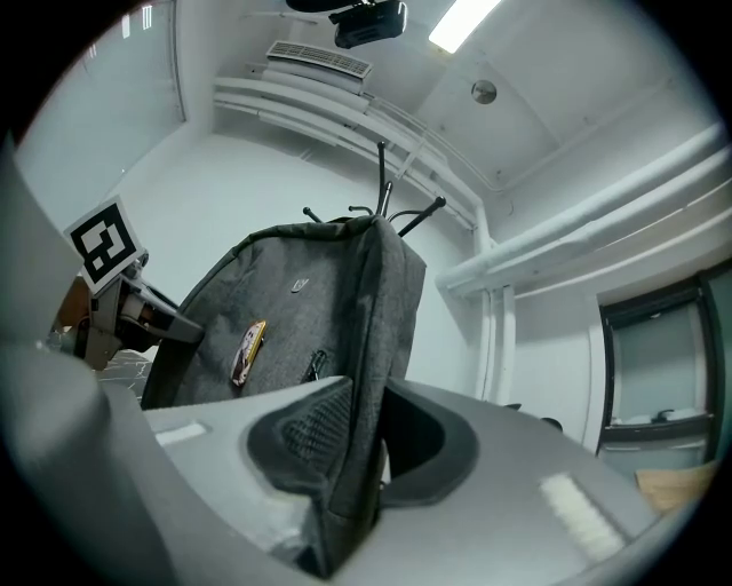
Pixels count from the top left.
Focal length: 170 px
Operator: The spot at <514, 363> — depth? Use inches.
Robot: 36.7 inches.
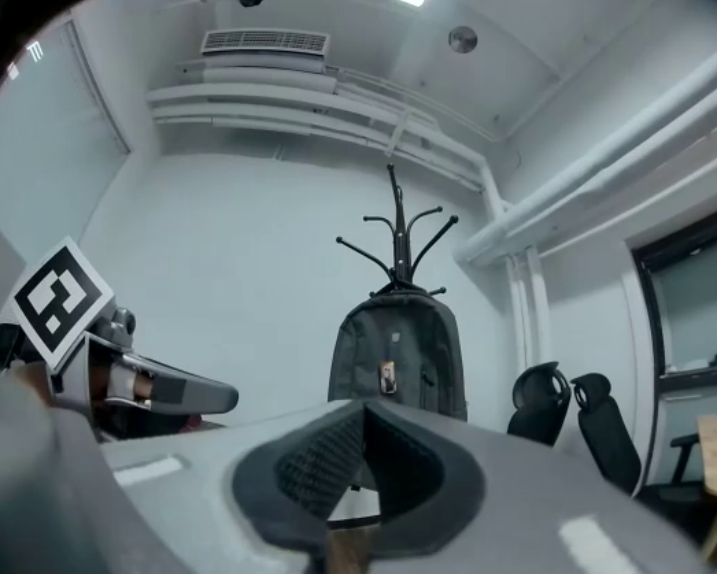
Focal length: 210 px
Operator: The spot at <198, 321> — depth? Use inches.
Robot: 40.1 inches.
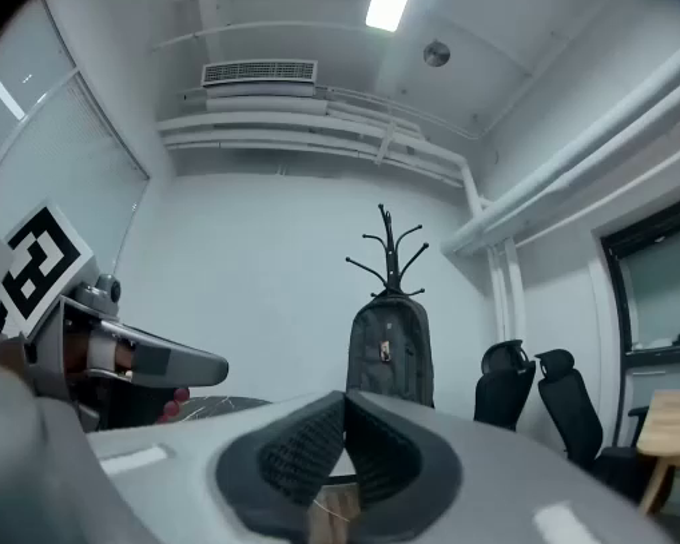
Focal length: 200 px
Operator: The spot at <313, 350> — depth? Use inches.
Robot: 53.4 inches.
